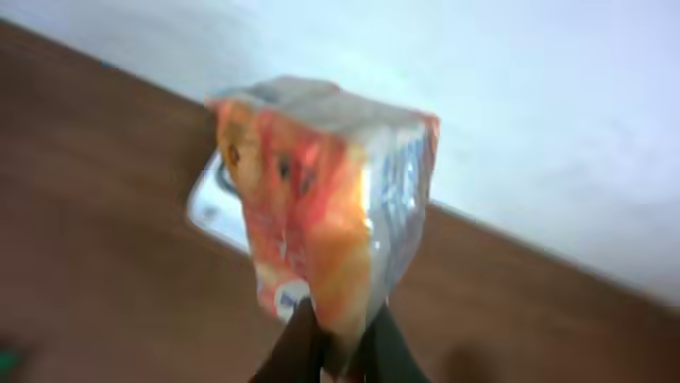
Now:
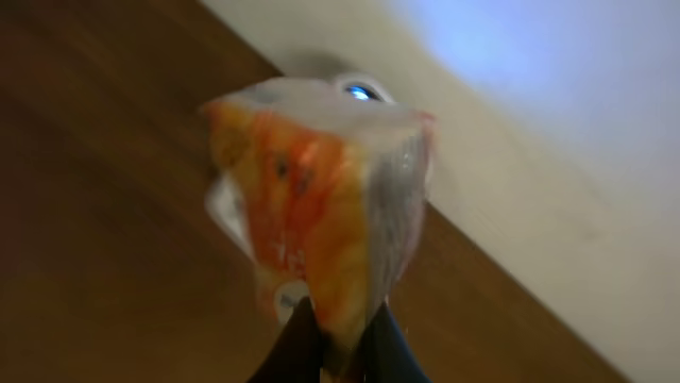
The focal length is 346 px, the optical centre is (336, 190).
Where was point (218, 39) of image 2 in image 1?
[175, 107]
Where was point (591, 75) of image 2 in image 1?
[400, 61]
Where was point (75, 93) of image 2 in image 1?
[95, 175]
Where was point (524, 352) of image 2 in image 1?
[468, 255]
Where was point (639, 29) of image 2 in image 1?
[405, 33]
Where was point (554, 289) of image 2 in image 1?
[475, 203]
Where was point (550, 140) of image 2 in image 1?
[406, 104]
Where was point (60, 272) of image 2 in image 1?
[125, 286]
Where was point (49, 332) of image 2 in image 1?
[131, 321]
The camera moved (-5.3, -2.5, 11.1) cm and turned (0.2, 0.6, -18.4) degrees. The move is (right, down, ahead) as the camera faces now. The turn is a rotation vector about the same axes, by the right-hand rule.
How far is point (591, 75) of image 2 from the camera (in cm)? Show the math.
Same point in image 1: (400, 61)
Lens distortion: small
Corrected for the turn = (400, 61) rotated by (-0.2, -0.6, 18.4) degrees = (433, 89)
Parallax in x = 433 - 591 = -158 px
Pixels from centre = 433 - 336 = 97 px
Depth = (focal length * move right - pixels from centre * move ahead) / parallax = (346 * (-5.3) - 97 * 11.1) / (-158) = (-1833.8 - 1076.7) / (-158) = -2910.5 / (-158) = 18.4 cm
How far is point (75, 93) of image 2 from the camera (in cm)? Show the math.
Same point in image 1: (95, 175)
Lens distortion: small
Corrected for the turn = (95, 175) rotated by (-0.2, -0.6, 18.4) degrees = (107, 100)
Parallax in x = 107 - 75 = 32 px
Pixels from centre = 107 - 336 = -229 px
Depth = (focal length * move right - pixels from centre * move ahead) / parallax = (346 * (-5.3) - (-229) * 11.1) / 32 = (-1833.8 - (-2541.9)) / 32 = 708.1 / 32 = 22.1 cm
